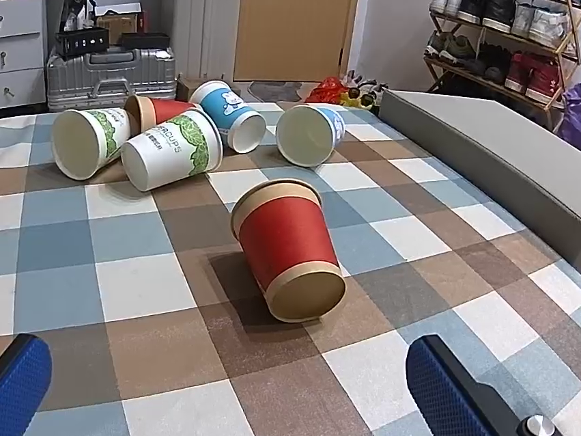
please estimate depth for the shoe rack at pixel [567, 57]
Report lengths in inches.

approx. 40.4 inches

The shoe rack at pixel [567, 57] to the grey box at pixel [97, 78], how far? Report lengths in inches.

approx. 66.3 inches

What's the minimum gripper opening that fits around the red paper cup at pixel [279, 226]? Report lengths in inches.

approx. 2.2 inches

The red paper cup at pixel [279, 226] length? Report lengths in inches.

approx. 3.9 inches

